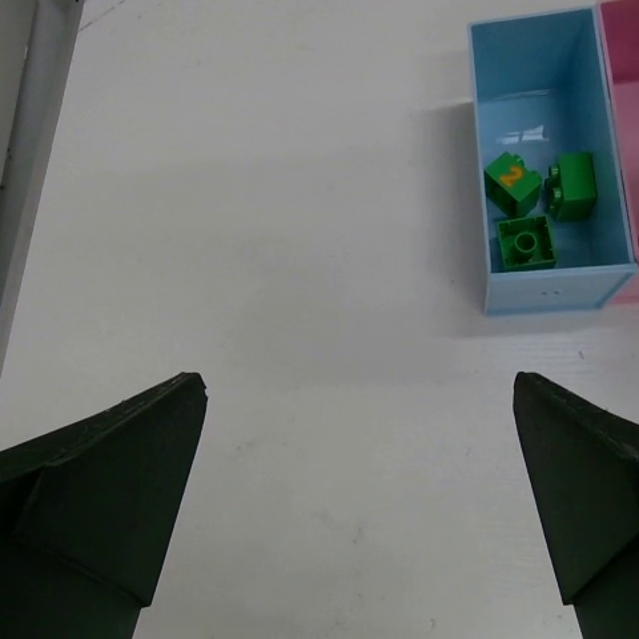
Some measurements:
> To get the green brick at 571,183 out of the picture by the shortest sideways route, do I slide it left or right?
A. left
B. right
B.
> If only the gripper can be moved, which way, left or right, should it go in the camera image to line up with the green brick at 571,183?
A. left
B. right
B.
